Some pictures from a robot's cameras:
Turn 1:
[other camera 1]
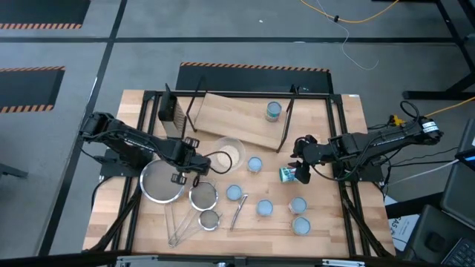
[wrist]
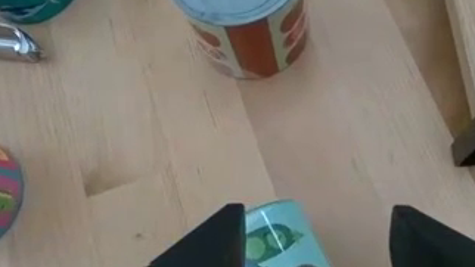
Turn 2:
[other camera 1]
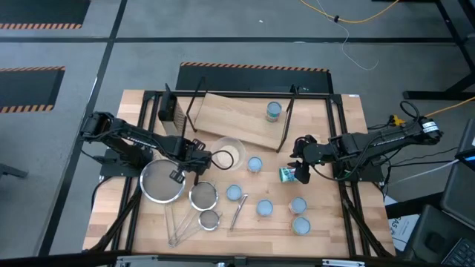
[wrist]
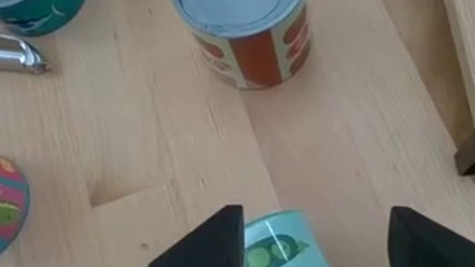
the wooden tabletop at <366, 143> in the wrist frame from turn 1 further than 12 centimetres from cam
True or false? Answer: True
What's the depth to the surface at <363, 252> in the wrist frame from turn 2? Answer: 22.4 centimetres
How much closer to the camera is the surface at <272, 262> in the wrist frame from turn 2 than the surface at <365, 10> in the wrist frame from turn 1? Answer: 8.7 centimetres
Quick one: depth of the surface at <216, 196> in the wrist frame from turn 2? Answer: 24.7 centimetres
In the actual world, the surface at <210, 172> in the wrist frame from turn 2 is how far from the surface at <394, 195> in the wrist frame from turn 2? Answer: 9.4 centimetres
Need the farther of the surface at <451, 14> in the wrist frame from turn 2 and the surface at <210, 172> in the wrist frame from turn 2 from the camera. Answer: The surface at <210, 172> in the wrist frame from turn 2
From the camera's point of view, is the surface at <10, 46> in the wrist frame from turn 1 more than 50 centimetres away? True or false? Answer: False
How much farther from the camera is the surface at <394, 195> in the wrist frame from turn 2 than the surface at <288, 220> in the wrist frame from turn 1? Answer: 4.7 centimetres
